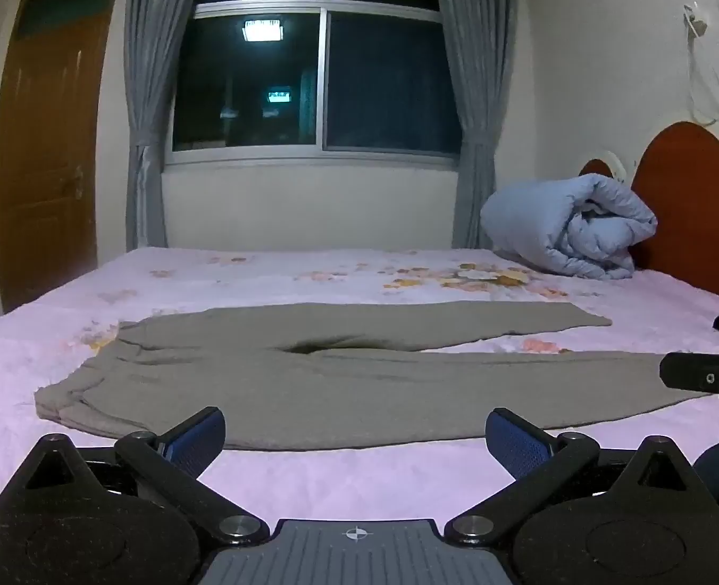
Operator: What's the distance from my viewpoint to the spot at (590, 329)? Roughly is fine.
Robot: 669 mm.
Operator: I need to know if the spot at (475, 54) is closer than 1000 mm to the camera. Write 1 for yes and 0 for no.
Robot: 0
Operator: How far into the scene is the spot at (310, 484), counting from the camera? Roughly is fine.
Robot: 290 mm.
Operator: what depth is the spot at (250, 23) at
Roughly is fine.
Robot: 1827 mm.
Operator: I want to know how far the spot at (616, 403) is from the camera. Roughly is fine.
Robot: 401 mm.
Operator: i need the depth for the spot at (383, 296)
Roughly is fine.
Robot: 858 mm.
